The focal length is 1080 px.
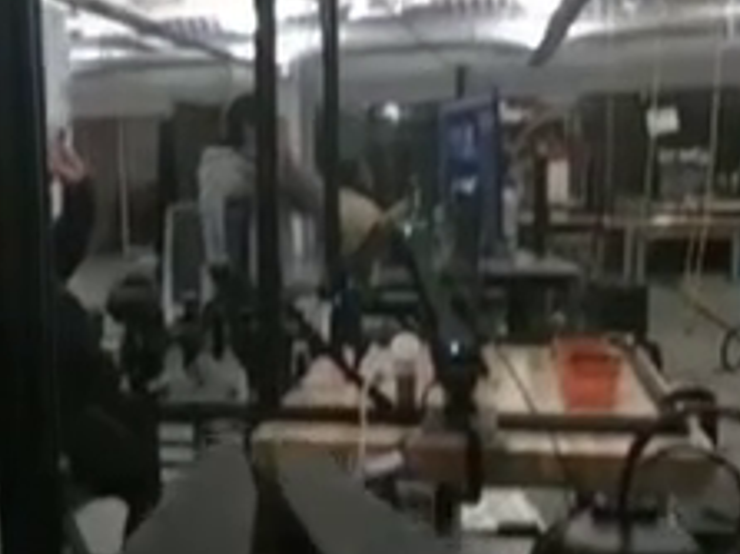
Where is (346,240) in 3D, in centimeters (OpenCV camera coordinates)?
(-6.3, -8.0, 243.9)

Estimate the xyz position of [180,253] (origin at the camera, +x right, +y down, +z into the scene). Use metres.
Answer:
(-0.419, -0.052, 2.335)

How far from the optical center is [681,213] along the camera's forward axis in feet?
14.25

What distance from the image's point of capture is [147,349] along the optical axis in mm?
2102

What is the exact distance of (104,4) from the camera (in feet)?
12.93

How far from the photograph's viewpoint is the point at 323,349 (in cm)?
216.1

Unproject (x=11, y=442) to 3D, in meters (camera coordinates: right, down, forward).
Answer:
(-0.226, 0.105, 0.648)

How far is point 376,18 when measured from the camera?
4148 millimetres

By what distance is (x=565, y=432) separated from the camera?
1.74 metres

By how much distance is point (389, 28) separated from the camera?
416.1 centimetres

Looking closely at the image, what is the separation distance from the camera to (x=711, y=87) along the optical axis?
436.0 cm

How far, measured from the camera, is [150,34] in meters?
3.97
